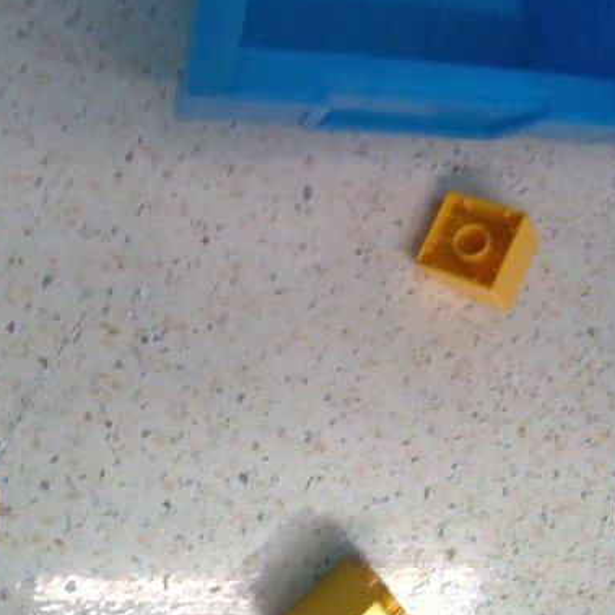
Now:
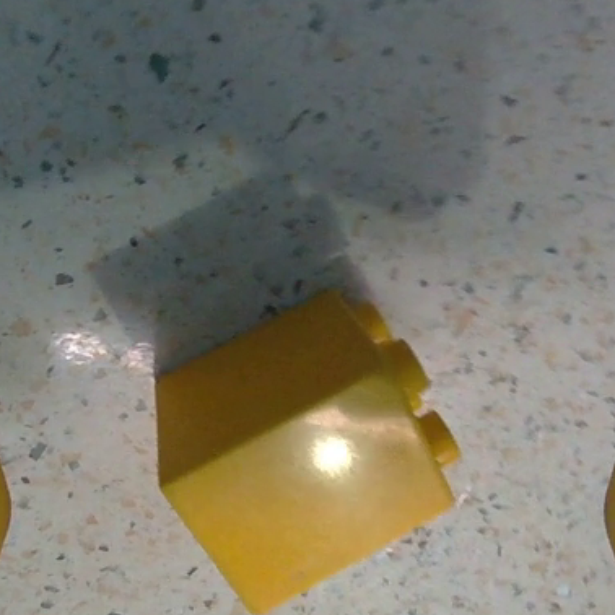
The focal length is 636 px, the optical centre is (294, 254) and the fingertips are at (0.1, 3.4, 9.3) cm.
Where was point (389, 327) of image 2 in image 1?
[377, 573]
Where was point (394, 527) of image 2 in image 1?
out of view
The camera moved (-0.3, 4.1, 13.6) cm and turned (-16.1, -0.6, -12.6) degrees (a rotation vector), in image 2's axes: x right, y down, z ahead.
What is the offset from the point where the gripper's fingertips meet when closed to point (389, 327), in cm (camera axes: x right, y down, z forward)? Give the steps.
In image 1: (377, 573)
Lens distortion: too large to triangulate
Estimated depth ~ 12.7 cm
Right of the camera = (x - centre x) * depth / focal length = (389 - 294) * 12.7 / 636 = 1.9 cm
Down from the camera = (y - centre y) * depth / focal length = (327 - 254) * 12.7 / 636 = 1.5 cm
Offset = (right, down, depth) - fingertips = (1.9, 1.5, 12.7) - (0.1, 3.4, 9.3) = (1.8, -1.9, 3.4) cm
Would the fingertips close on that exact spot? no
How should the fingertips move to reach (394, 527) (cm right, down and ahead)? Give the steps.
In image 1: out of view, so can't triangulate
Estimated depth ~ 10.3 cm
Right of the camera = (x - centre x) * depth / focal length = (394 - 294) * 10.3 / 636 = 1.6 cm
Down from the camera = (y - centre y) * depth / focal length = (527 - 254) * 10.3 / 636 = 4.4 cm
Offset = (right, down, depth) - fingertips = (1.6, 4.4, 10.3) - (0.1, 3.4, 9.3) = (1.5, 1.0, 1.0) cm
Would the fingertips close on that exact spot? maybe
